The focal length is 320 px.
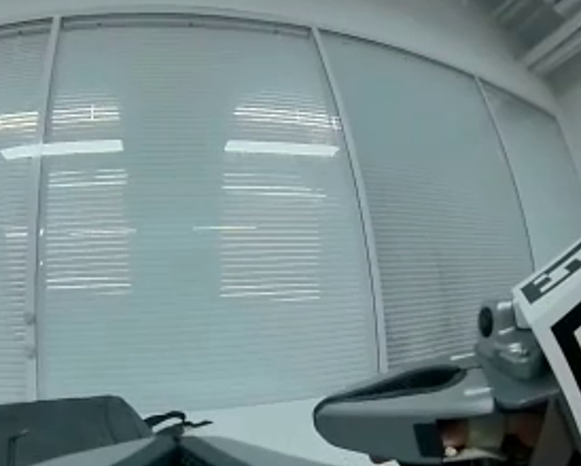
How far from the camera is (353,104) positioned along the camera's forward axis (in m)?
1.381

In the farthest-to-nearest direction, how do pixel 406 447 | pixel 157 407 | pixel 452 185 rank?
1. pixel 452 185
2. pixel 157 407
3. pixel 406 447

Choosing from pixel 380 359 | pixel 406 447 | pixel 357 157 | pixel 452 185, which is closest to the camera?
pixel 406 447

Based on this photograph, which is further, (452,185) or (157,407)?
(452,185)

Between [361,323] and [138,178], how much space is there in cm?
86.9

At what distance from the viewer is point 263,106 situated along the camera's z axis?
1.199 metres

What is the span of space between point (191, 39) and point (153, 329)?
1136 millimetres

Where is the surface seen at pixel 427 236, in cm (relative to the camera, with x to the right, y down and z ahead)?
(54.3, 0.4, 132.3)

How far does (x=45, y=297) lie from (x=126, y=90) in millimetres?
775

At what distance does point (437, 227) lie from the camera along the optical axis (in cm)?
136.3

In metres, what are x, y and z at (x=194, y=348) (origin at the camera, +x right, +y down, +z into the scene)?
(-0.262, 0.330, 0.844)

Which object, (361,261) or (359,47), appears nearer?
(361,261)

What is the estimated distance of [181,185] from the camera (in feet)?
3.197

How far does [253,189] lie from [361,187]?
41.7cm

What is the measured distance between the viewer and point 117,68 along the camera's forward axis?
1020mm

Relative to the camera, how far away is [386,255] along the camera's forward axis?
3.968 ft

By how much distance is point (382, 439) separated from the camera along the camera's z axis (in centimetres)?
16.6

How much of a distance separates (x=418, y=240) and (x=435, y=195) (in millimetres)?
246

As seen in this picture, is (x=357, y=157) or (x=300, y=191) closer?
(x=300, y=191)

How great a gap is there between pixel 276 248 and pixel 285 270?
0.073 meters

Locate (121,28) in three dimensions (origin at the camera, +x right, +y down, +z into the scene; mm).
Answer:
(-606, -863, 1089)

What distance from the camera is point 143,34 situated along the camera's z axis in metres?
1.113

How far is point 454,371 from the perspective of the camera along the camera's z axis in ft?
0.668
